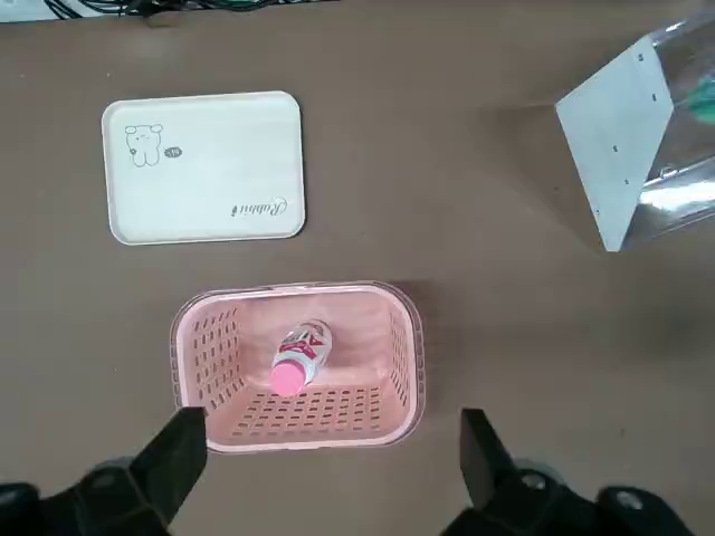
> Tell me the sideways distance I'd have to cover to line up with the pink cap at [288, 373].
left 7.5 cm
> The small bottle at [304, 351]: still ahead of the fingertips after they advance 50 cm in the direction they face? (yes/no)
no
> What distance is the pink cap at [288, 373] from the camera at?
47.8 cm
> Is the small bottle at [304, 351] further left than the gripper is? (yes/no)
yes
